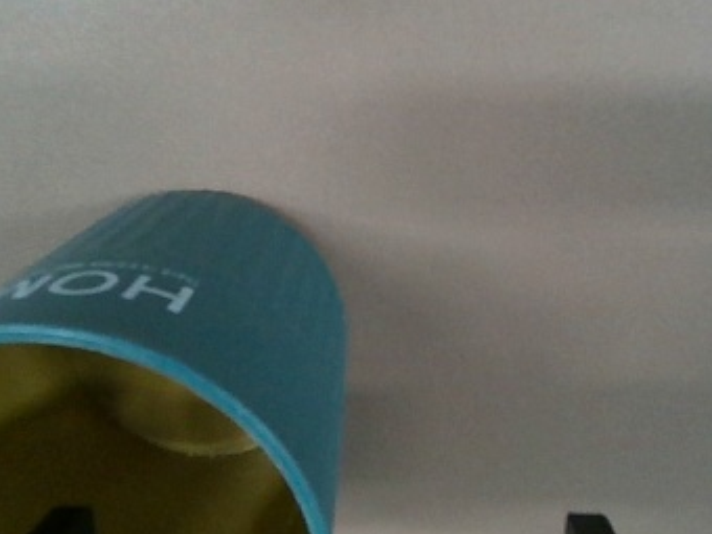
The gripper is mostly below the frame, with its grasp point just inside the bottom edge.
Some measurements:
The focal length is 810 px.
From the hand's current position, the cup at <166, 336> is to the left.
The distance from the camera to the cup at <166, 336> is 12.1 cm.
